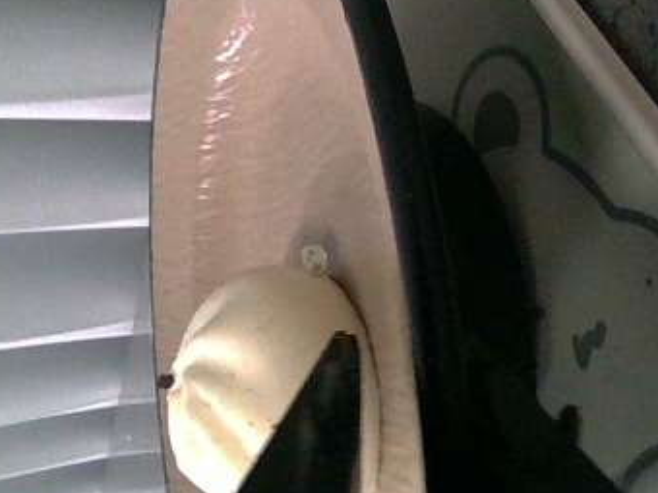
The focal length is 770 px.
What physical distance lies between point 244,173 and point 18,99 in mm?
245

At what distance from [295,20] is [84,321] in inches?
20.54

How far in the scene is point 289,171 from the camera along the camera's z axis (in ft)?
0.655

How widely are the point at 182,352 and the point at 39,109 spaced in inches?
12.26

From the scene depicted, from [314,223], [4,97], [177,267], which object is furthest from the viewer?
[4,97]

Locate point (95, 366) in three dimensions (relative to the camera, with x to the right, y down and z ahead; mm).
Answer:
(-223, 114, 743)

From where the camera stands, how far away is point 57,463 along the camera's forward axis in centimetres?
87.7

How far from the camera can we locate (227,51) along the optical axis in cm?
21.4

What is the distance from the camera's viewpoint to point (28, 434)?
801 millimetres

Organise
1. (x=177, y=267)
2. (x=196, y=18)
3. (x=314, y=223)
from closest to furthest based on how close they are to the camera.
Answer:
(x=314, y=223)
(x=196, y=18)
(x=177, y=267)

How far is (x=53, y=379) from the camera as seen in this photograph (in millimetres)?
729

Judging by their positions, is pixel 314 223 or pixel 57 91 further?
pixel 57 91

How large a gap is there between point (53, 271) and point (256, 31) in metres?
0.475

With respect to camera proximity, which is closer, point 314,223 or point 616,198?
point 616,198

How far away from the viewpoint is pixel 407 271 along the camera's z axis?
8.0cm

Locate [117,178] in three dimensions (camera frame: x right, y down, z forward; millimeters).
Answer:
(-146, -47, 526)

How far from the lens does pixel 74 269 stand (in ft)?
2.053

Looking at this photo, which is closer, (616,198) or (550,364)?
(616,198)

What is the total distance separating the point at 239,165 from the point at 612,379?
0.131 metres

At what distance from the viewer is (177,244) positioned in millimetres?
262

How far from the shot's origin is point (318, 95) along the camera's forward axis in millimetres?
176

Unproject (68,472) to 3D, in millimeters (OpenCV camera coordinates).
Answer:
(-304, 263, 916)

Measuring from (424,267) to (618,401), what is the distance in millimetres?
69
